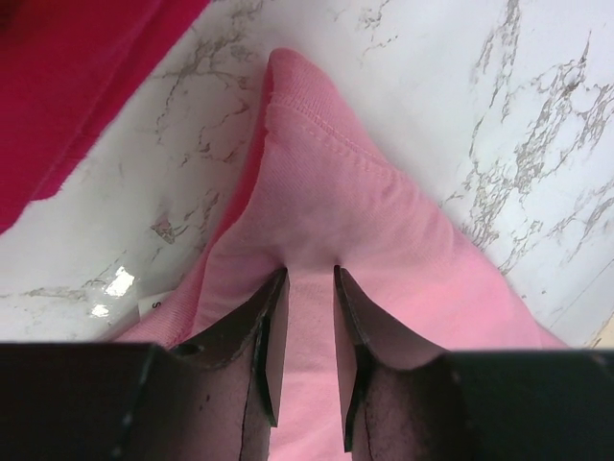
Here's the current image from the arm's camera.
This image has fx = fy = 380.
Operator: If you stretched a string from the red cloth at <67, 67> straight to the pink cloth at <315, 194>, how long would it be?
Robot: 8.5 cm.
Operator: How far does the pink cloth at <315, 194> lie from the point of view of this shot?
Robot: 12.9 cm.
